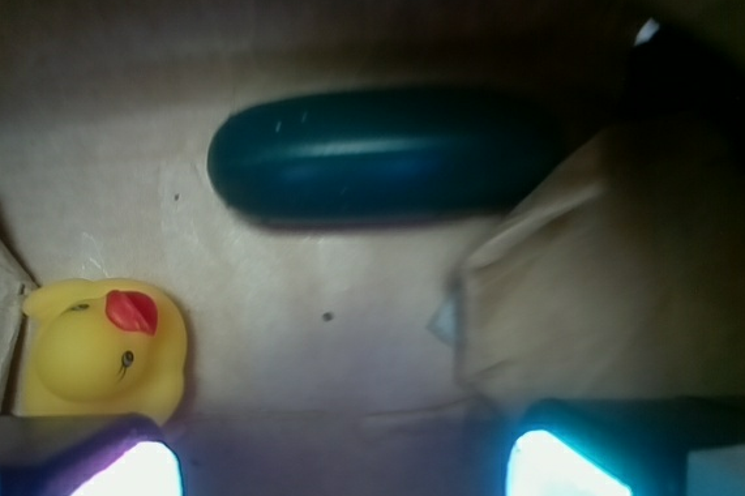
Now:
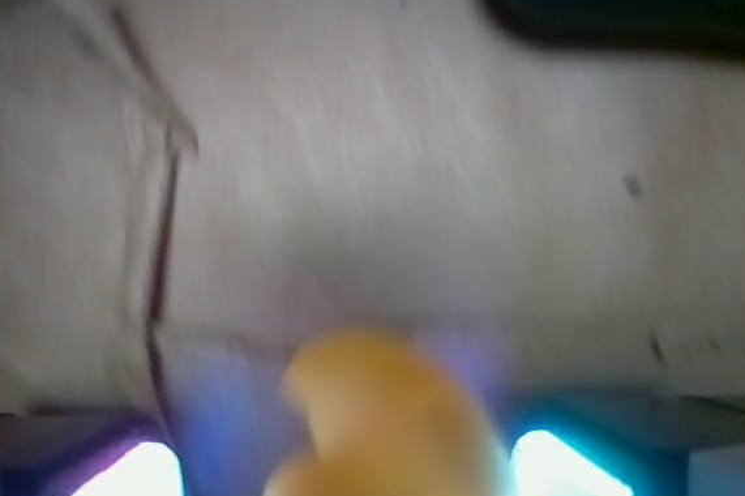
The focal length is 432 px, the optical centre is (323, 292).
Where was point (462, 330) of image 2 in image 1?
[218, 414]
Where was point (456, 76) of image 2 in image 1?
[210, 247]
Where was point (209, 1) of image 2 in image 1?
[54, 197]
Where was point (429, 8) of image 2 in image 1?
[193, 203]
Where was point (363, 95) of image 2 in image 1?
[150, 259]
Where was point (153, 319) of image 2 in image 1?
[13, 404]
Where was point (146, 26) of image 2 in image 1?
[14, 212]
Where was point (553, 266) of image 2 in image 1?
[279, 370]
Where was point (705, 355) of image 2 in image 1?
[397, 431]
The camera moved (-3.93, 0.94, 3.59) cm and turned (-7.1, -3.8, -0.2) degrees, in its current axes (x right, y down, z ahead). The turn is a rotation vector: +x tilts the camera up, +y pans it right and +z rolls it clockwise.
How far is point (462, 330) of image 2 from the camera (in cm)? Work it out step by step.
In image 1: (218, 414)
Lens distortion: small
With the camera's turn undone = (218, 414) rotated by (7.1, 3.8, 0.2) degrees = (250, 356)
Shift in x = 250 - 462 = -212 px
Pixels from centre = 250 - 323 = -73 px
Depth = (focal length * move right - pixels from centre * move ahead) / shift = (432 * (-3.93) - (-73) * 3.59) / (-212) = (-1697.76 - (-262.07)) / (-212) = -1435.69 / (-212) = 6.8 cm
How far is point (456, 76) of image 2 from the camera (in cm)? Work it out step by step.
In image 1: (210, 247)
Lens distortion: small
With the camera's turn undone = (210, 247) rotated by (7.1, 3.8, 0.2) degrees = (238, 193)
Shift in x = 238 - 456 = -218 px
Pixels from centre = 238 - 323 = -85 px
Depth = (focal length * move right - pixels from centre * move ahead) / shift = (432 * (-3.93) - (-85) * 3.59) / (-218) = (-1697.76 - (-305.15)) / (-218) = -1392.61 / (-218) = 6.4 cm
